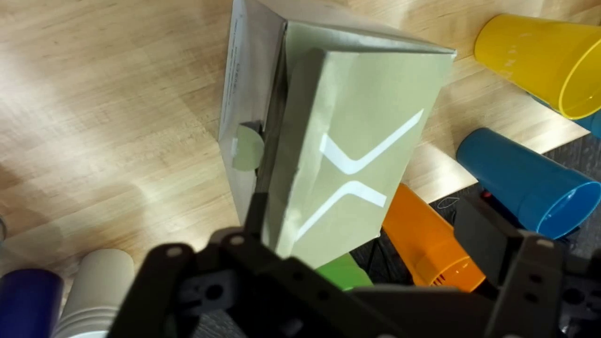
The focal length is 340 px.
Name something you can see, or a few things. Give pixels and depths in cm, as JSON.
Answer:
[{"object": "pale-green box lid", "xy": [361, 141], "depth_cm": 20.4}]

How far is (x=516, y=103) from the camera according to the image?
0.490 meters

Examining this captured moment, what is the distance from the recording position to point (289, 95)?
177 millimetres

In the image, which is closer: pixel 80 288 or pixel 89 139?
pixel 89 139

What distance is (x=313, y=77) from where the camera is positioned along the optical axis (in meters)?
0.162

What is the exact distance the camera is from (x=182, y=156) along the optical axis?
366 millimetres

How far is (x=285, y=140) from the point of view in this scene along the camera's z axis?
0.184 meters

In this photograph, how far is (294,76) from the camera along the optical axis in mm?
173

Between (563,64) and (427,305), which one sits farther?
(563,64)

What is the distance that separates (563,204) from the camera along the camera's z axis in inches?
16.92

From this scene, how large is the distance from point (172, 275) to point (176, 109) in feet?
0.884

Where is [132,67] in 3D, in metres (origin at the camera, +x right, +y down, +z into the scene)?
(-0.148, -0.089, 0.303)

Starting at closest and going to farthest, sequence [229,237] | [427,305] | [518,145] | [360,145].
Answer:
[427,305] < [229,237] < [360,145] < [518,145]

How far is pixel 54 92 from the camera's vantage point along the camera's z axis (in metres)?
0.294

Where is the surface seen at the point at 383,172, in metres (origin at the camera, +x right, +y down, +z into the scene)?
(0.057, 0.002, 0.239)

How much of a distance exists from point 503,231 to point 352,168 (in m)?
0.099

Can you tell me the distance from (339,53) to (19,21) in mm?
258

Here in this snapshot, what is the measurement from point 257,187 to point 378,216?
110 mm
